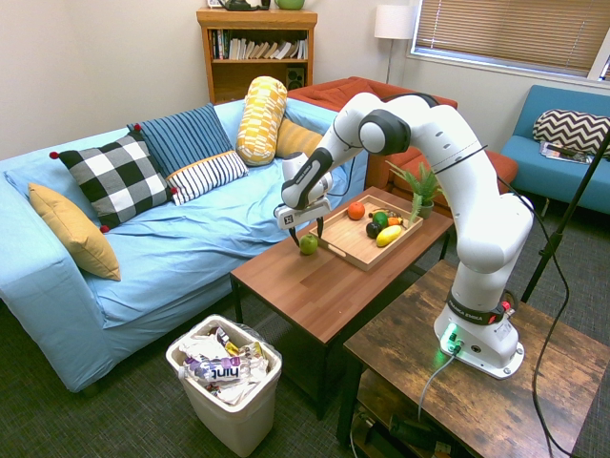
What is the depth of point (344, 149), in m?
0.991
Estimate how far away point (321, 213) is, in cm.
135.7
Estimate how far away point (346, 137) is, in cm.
96.5
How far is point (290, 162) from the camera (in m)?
1.204
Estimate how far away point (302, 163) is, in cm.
119.9
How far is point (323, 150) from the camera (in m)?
1.004
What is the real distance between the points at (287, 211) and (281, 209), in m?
0.021
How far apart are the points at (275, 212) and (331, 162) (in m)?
0.359
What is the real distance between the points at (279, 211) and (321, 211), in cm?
15.5
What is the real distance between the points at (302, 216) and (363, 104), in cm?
52.0
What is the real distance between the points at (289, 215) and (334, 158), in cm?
36.2
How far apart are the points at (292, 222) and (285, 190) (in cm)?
21.3
